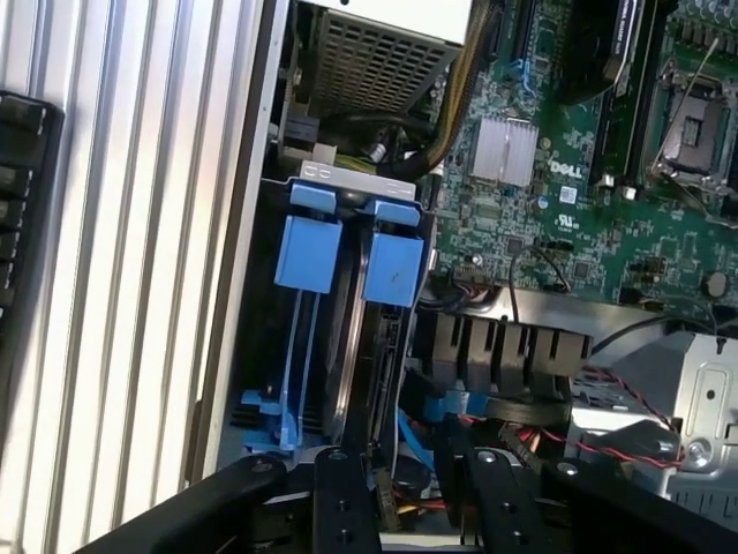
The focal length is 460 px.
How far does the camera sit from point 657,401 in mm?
286

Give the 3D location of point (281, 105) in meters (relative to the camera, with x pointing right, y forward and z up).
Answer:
(-0.034, 0.176, 0.069)

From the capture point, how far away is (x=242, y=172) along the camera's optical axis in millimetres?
151

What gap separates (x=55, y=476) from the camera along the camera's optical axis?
0.314 metres

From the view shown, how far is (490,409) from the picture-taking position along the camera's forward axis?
21.4 cm

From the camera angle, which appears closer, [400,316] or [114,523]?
[400,316]

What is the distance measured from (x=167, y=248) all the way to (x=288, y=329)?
6.30 inches

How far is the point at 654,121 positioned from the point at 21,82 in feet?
1.470

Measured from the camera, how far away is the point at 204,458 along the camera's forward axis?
0.508 feet

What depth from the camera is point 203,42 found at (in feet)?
1.010

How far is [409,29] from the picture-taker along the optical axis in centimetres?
16.1

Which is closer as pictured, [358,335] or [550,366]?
[358,335]

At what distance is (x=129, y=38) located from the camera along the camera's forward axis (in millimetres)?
298

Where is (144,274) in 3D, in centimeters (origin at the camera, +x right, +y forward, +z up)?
(-15.5, 31.3, 0.6)

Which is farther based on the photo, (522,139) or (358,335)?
(522,139)

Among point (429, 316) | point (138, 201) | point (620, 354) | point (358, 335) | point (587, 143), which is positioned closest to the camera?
point (358, 335)

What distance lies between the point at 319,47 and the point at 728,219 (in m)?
0.366

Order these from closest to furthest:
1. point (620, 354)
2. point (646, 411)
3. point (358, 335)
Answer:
point (358, 335)
point (646, 411)
point (620, 354)

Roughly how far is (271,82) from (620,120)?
276mm

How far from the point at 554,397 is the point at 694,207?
0.228 meters

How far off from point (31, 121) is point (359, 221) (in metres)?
0.222

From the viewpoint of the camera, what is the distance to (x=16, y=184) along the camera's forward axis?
0.857ft

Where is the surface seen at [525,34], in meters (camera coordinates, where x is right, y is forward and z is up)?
(0.110, 0.316, 0.175)
